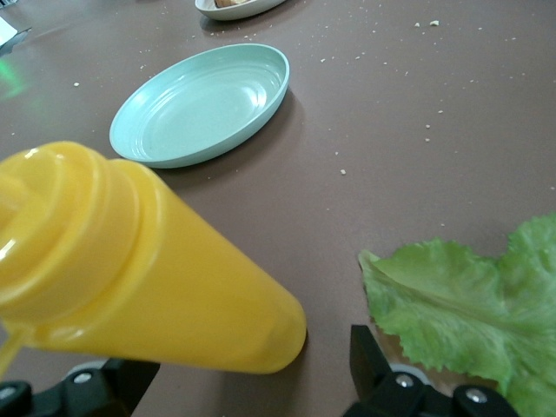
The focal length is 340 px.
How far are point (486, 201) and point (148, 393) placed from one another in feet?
0.767

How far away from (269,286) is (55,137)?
17.29 inches

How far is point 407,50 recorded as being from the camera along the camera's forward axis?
33.9 cm

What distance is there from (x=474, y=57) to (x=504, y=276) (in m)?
0.234

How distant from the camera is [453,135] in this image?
0.823 feet

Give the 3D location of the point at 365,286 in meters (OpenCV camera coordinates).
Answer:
(0.049, 0.044, 0.196)

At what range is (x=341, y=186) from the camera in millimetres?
250

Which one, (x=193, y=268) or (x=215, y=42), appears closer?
(x=193, y=268)

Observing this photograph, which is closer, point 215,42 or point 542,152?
point 542,152

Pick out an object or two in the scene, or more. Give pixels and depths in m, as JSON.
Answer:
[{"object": "green lettuce leaf", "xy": [470, 312], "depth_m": 0.163}, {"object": "mint-green plate", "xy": [204, 105], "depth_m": 0.376}]

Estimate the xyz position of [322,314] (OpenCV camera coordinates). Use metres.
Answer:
(0.024, 0.060, 0.193)

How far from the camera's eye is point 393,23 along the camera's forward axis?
38.4 cm

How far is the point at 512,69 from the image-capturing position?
0.915 ft

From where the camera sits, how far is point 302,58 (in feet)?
1.280

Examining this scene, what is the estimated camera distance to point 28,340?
7.5cm

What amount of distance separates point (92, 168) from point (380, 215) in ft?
0.609

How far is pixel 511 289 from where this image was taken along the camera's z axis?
6.14 inches

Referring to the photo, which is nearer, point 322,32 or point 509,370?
point 509,370
